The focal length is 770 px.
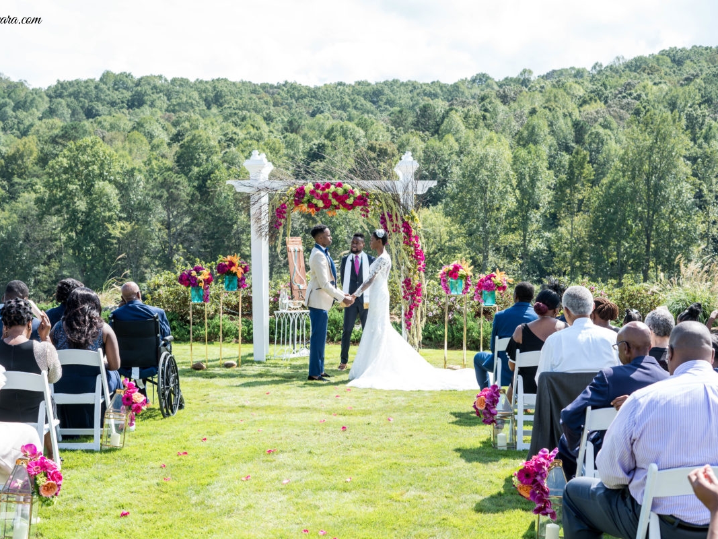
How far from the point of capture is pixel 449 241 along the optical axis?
55.5 m

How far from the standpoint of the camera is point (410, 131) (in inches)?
2902

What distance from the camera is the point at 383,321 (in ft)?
33.1

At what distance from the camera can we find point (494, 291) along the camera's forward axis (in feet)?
34.8

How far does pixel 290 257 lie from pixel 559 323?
6.25 m

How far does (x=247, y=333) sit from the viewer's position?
15.3 meters

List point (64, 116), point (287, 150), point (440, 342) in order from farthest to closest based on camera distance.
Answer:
point (64, 116)
point (287, 150)
point (440, 342)

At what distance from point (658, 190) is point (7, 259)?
132ft

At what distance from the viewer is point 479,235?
56.2 m

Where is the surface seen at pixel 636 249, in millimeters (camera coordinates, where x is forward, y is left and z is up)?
(49134, -17823, 1274)

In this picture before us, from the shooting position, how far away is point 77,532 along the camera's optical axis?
14.6 feet

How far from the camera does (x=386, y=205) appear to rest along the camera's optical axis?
457 inches

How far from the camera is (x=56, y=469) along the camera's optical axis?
430 centimetres

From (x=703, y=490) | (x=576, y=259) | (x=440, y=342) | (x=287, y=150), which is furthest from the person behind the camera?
(x=287, y=150)

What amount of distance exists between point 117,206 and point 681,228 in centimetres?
3604

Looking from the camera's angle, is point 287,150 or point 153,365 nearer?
point 153,365

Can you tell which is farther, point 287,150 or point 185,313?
point 287,150

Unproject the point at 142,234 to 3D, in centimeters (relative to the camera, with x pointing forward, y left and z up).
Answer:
(5134, 1439, 231)

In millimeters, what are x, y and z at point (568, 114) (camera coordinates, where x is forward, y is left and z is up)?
(74145, -20239, 14999)

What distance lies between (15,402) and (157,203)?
49.8m

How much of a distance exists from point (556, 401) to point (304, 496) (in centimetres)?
178

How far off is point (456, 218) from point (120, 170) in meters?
24.2

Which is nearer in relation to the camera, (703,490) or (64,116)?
(703,490)
